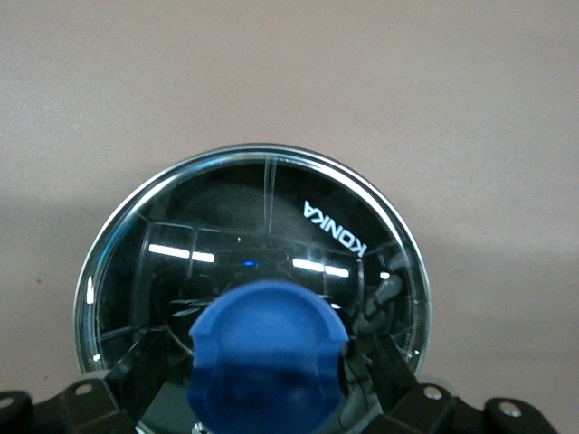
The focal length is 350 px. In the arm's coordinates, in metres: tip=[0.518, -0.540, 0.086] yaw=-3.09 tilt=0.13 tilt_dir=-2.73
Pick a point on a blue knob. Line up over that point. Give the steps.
Blue knob: at (268, 339)
Where the gripper would land: (270, 353)
Offset right in the picture ≈ -0.002 m
Offset up in the picture ≈ 0.019 m
Picture right, in the arm's axes = (cos(yaw), sin(yaw)) = (cos(-3.09), sin(-3.09)) = (-0.999, -0.052)
Picture up, in the arm's axes = (-sin(yaw), cos(yaw)) = (0.052, -0.999)
Move = offset right × picture right + offset up × picture up = -0.002 × (-0.999, -0.052) + 0.019 × (0.052, -0.999) = (0.003, -0.019) m
Target = tip + move = (0.518, -0.540) + (0.003, -0.019) = (0.521, -0.559) m
Distance to move = √(0.003² + (-0.019)²) = 0.019 m
Lined up before the move (within 0.02 m)? 0.019 < 0.02, so yes
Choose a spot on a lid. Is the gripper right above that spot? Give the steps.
Lid: at (236, 216)
Where the gripper would land: (270, 353)
Offset right in the picture ≈ -0.015 m
Offset up in the picture ≈ 0.064 m
Picture right, in the arm's axes = (cos(yaw), sin(yaw)) = (cos(-3.09), sin(-3.09)) = (-0.999, -0.052)
Picture up, in the arm's axes = (-sin(yaw), cos(yaw)) = (0.052, -0.999)
Move = offset right × picture right + offset up × picture up = -0.015 × (-0.999, -0.052) + 0.064 × (0.052, -0.999) = (0.018, -0.063) m
Target = tip + move = (0.518, -0.540) + (0.018, -0.063) = (0.536, -0.603) m
Distance to move = √(0.018² + (-0.063)²) = 0.066 m
Lined up (within 0.02 m)? 0.066 ≥ 0.02, so no
